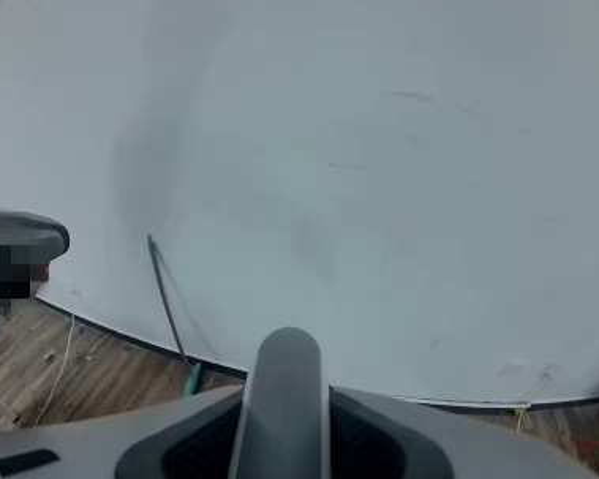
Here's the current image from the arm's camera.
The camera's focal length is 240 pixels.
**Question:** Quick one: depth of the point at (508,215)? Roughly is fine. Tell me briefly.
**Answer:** I'd estimate 0.48 m.

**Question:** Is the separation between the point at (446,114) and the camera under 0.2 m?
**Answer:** No

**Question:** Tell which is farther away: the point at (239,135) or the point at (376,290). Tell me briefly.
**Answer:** The point at (376,290), I'd say.

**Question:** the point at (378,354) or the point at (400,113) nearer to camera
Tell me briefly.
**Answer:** That's the point at (400,113).

